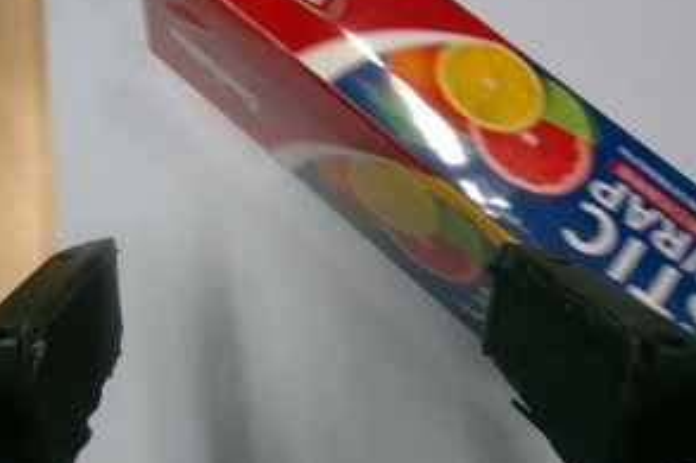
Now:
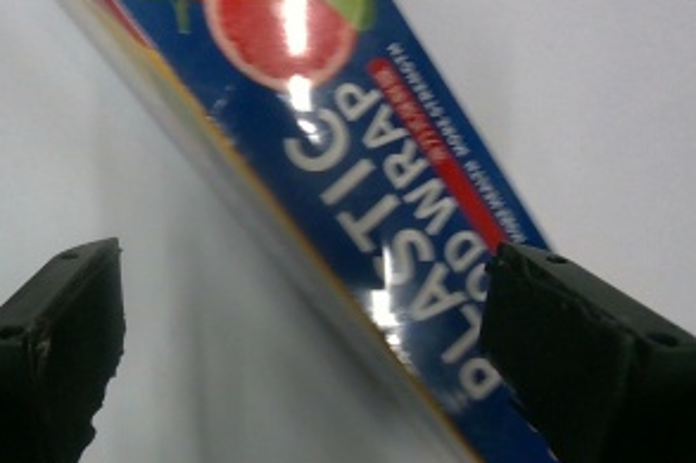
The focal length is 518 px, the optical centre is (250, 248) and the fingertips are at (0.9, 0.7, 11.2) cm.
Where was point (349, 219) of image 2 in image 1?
[639, 292]
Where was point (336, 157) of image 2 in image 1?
[608, 240]
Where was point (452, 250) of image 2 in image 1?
out of view
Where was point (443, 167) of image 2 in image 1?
out of view
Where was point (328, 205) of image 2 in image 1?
[619, 281]
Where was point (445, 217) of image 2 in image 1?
out of view
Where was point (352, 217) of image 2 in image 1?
[641, 289]
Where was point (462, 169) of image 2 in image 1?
out of view
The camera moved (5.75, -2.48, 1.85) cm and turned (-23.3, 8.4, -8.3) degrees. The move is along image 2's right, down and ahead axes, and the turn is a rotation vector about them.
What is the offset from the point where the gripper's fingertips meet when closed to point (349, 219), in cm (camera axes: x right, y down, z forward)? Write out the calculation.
Same point in image 1: (639, 292)
Lens distortion: small
Corrected for the turn = (639, 292) rotated by (23.3, -8.4, 8.3) degrees = (545, 130)
Shift in x = 545 - 349 = 196 px
Pixels from centre = 545 - 250 = 295 px
Depth = (focal length * move right - pixels from centre * move ahead) / shift = (518 * 5.75 - 295 * 1.85) / 196 = (2978.5 - 545.75) / 196 = 2432.75 / 196 = 12.4 cm
Right of the camera = (x - centre x) * depth / focal length = (349 - 250) * 12.4 / 518 = 2.4 cm
Down from the camera = (y - centre y) * depth / focal length = (219 - 248) * 12.4 / 518 = -0.7 cm
From the fingertips = (right, down, depth) - fingertips = (2.4, -0.7, 12.4) - (0.9, 0.7, 11.2) = (1.5, -1.4, 1.2) cm
Is that point where the fingertips would close? no
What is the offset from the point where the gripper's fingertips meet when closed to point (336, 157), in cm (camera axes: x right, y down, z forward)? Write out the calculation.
Same point in image 1: (608, 240)
Lens distortion: small
Corrected for the turn = (608, 240) rotated by (23.3, -8.4, 8.3) degrees = (538, 75)
Shift in x = 538 - 336 = 202 px
Pixels from centre = 538 - 250 = 288 px
Depth = (focal length * move right - pixels from centre * move ahead) / shift = (518 * 5.75 - 288 * 1.85) / 202 = (2978.5 - 532.8) / 202 = 2445.7 / 202 = 12.1 cm
Right of the camera = (x - centre x) * depth / focal length = (336 - 250) * 12.1 / 518 = 2.0 cm
Down from the camera = (y - centre y) * depth / focal length = (157 - 248) * 12.1 / 518 = -2.1 cm
From the fingertips = (right, down, depth) - fingertips = (2.0, -2.1, 12.1) - (0.9, 0.7, 11.2) = (1.1, -2.8, 0.9) cm
Is that point where the fingertips would close? no
